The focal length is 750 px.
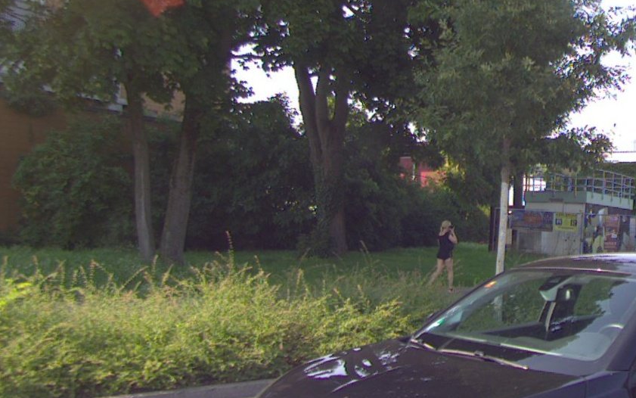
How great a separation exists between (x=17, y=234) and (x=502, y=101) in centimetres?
1895

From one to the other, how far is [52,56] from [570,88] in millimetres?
8452

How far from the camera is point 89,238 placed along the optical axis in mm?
24968

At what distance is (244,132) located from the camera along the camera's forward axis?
2613 cm

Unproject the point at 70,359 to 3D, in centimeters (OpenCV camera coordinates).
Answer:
(-206, 134, 687)

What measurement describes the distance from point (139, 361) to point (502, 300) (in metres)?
4.10

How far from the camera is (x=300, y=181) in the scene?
27366 millimetres

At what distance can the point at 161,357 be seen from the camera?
7.22 m

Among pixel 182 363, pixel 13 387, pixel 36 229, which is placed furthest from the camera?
pixel 36 229

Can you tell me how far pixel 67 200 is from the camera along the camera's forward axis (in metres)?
24.6

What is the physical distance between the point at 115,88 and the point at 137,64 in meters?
0.54

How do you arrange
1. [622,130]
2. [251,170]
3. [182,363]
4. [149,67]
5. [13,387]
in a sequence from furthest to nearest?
1. [251,170]
2. [149,67]
3. [622,130]
4. [182,363]
5. [13,387]

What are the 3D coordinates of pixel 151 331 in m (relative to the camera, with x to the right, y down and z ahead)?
(-1.54, 1.23, 7.55)

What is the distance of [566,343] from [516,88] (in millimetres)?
5635

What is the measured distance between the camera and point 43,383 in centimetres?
666

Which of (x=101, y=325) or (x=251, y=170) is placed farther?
(x=251, y=170)

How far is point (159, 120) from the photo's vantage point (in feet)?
96.2

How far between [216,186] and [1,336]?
68.6 feet

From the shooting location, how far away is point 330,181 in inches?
885

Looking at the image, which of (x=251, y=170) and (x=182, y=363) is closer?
(x=182, y=363)

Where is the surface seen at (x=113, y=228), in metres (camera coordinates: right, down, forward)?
(-6.01, 0.90, 24.41)

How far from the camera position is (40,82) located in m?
16.2

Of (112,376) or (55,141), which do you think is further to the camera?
(55,141)
